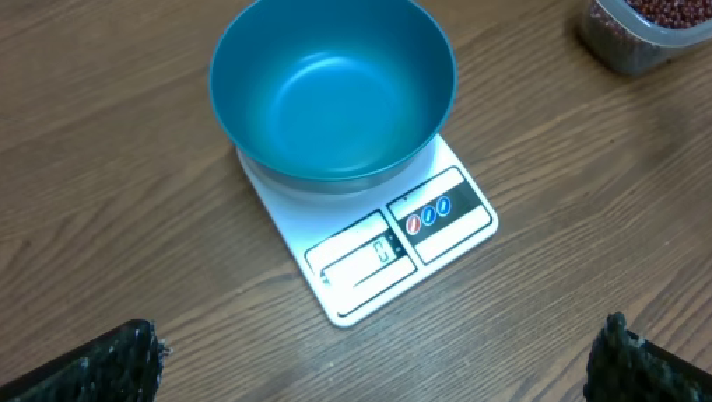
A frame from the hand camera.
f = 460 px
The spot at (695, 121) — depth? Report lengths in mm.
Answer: 406 mm.
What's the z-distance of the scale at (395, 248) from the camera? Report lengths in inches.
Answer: Its depth is about 13.6 in.
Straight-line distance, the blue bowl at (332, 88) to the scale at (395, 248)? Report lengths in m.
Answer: About 0.140 m apart.
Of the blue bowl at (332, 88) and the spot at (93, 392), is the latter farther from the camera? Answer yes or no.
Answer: No.
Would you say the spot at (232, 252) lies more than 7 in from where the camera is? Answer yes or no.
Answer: Yes.
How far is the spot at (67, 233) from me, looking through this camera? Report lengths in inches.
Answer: The camera is 14.7 in from the spot at (67, 233).
